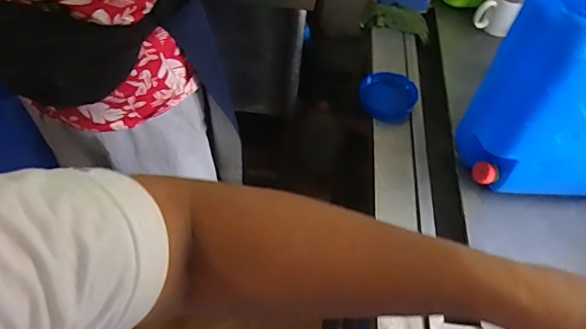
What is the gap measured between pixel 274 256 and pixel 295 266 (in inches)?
0.54

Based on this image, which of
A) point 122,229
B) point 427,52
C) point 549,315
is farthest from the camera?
point 427,52

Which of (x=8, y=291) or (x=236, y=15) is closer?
(x=8, y=291)

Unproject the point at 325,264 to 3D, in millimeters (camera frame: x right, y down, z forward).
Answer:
(20, 61, 291)

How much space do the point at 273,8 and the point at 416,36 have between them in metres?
0.418

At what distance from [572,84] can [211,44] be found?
563mm

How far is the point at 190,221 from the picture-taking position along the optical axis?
299 millimetres

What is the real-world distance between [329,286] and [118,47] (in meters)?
0.554

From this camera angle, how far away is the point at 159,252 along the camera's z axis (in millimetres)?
266

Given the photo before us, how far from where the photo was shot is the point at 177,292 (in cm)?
31.4

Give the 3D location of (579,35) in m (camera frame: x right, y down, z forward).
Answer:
(0.359, -0.161, 0.600)

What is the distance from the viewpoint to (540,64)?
64.5 cm

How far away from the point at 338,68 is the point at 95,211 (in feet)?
4.612

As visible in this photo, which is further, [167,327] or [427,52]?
[167,327]

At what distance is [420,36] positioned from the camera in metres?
1.143

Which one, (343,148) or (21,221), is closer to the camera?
(21,221)

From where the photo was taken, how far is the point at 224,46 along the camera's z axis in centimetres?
99.7

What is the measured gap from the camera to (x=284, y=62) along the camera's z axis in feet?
3.295

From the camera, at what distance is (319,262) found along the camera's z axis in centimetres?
29.1

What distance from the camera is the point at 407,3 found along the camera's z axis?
1.160 meters

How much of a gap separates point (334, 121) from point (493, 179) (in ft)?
1.912

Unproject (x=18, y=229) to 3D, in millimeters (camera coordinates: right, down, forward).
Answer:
(-118, 28, 205)

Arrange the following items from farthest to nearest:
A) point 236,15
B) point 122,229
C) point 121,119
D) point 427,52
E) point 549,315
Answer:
point 427,52 → point 236,15 → point 121,119 → point 549,315 → point 122,229
